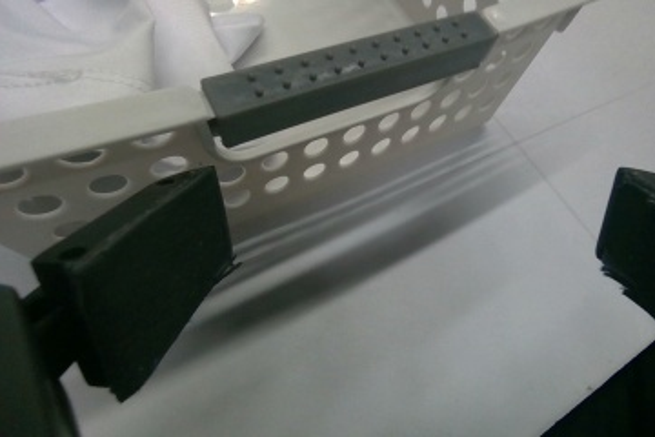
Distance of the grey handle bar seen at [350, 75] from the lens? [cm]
9.0
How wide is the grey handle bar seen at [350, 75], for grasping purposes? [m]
0.014
